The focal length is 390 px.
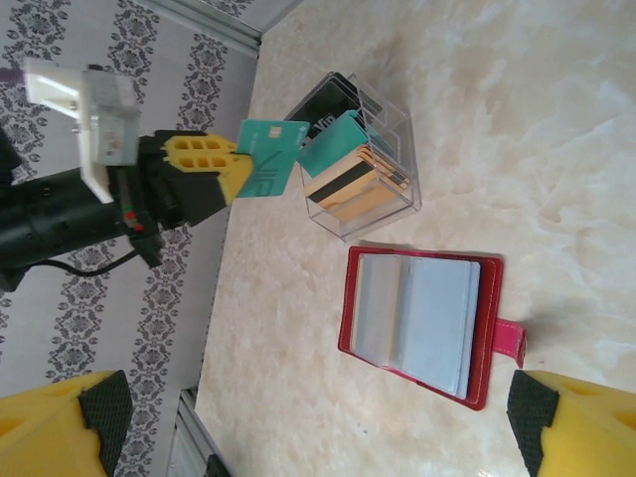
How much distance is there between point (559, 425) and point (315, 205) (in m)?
0.411

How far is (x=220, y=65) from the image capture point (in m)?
0.778

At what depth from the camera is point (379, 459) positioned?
32.9cm

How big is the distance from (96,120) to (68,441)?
0.192m

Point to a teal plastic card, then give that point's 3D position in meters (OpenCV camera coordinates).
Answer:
(270, 157), at (-0.038, -0.069, 0.317)

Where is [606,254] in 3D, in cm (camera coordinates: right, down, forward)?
(16.1, 0.7, 21.5)

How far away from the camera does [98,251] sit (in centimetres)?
68.7

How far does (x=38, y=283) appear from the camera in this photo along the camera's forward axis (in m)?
0.644

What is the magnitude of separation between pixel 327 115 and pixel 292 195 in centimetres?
17.7

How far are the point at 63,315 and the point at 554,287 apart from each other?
73.1 centimetres

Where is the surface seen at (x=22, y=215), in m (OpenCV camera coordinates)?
(-0.196, -0.018, 0.257)

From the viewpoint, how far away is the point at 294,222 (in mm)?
513

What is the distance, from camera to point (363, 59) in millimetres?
441

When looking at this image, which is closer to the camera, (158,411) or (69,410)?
(69,410)

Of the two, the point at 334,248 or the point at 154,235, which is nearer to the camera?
the point at 154,235

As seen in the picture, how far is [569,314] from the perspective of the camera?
22.6cm

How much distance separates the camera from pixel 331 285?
1.391 feet

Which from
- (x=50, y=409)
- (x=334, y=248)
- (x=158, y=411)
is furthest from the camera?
(x=158, y=411)
